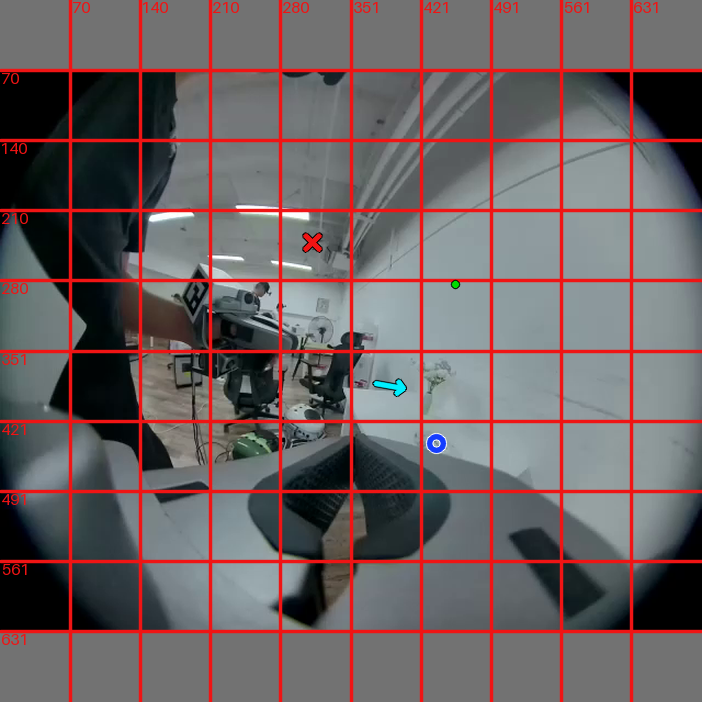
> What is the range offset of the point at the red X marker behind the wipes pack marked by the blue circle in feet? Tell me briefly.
The point at the red X marker sits 11.6 feet further back.
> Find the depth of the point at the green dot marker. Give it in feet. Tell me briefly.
Estimated at 3.6 feet.
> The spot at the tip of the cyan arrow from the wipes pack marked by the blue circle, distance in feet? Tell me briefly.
Roughly 3.4 feet.
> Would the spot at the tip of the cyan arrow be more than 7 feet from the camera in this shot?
No.
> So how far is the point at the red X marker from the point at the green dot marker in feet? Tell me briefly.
14.5 feet
